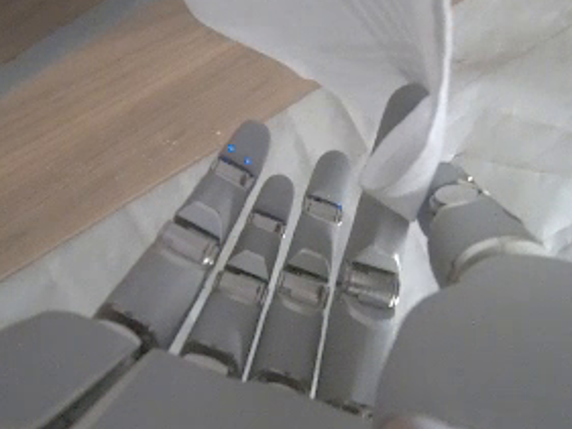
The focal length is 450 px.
**Question:** How much distance separates the camera from pixel <243, 72>? A rough figure will do.
**Answer:** 37 cm

**Question:** What's the camera depth reading for pixel <74, 153>? A rough figure will do.
**Answer:** 34 cm

**Question:** Distance of pixel <11, 123> from the lens? A rough figure will do.
**Answer:** 27 cm

**Question:** Which one's nearer, pixel <487, 169> or pixel <145, 143>?
**Answer:** pixel <145, 143>

**Question:** How far does pixel <31, 271> lie from the point of view of this shot? A rough figure will do.
**Answer:** 50 cm

**Question:** Report the depth value at pixel <196, 155>. A rough figure will do.
**Answer:** 47 cm

**Question:** Length of the straight line joining pixel <145, 143> and pixel <11, 123>? A rough figure will do.
**Answer:** 12 cm

